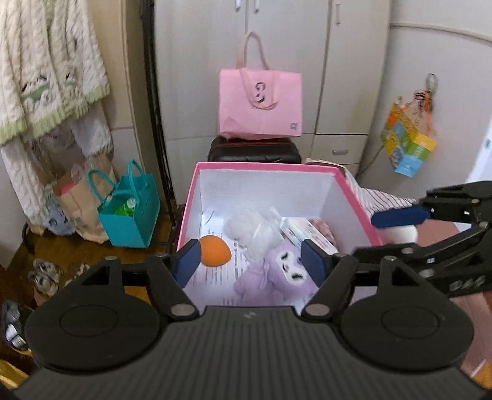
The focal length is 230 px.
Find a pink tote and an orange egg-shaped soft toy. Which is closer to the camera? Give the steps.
Pink tote: pixel (260, 105), depth ≈ 80.7 cm
Orange egg-shaped soft toy: pixel (215, 251), depth ≈ 29.4 cm
Comparison: 29.4 < 80.7
Closer: orange egg-shaped soft toy
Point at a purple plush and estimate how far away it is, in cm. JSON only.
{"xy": [274, 277], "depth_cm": 25.6}
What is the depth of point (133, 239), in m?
0.82
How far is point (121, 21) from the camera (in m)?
0.66
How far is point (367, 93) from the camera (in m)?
0.96
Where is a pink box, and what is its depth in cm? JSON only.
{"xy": [264, 166], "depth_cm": 31.6}
